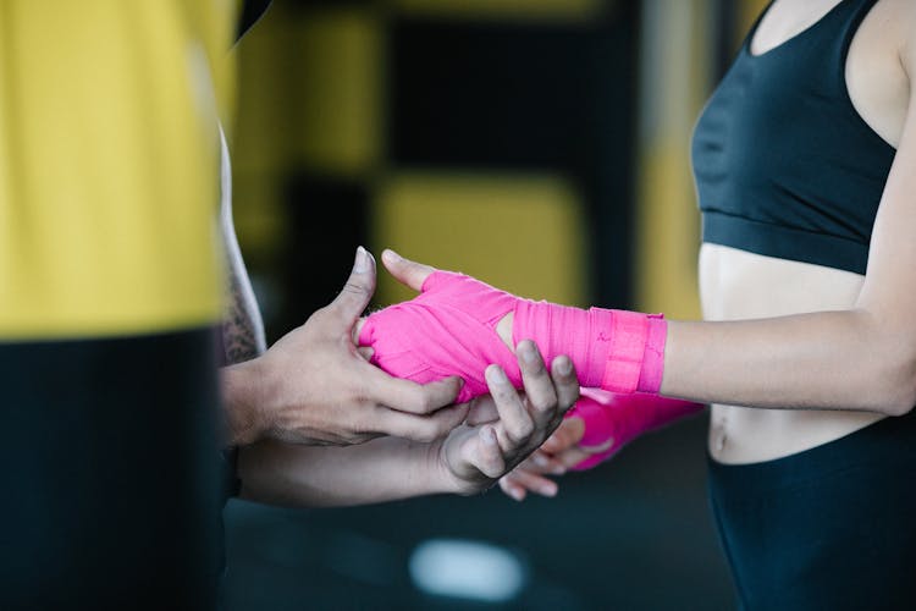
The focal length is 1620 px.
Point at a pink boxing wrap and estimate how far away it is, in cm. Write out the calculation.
Position in the image: (476, 342)
Edges: (364, 325), (662, 350)
Apparent size = √((662 − 364)² + (350 − 325)²) = 299 px
Real size ≈ 20.0 cm
Depth = focal length × real size / apparent size = 1620 × 20.0 / 299 = 108.4 cm
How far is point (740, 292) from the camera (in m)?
1.234
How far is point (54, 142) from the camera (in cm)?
81.0
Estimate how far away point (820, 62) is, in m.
1.153
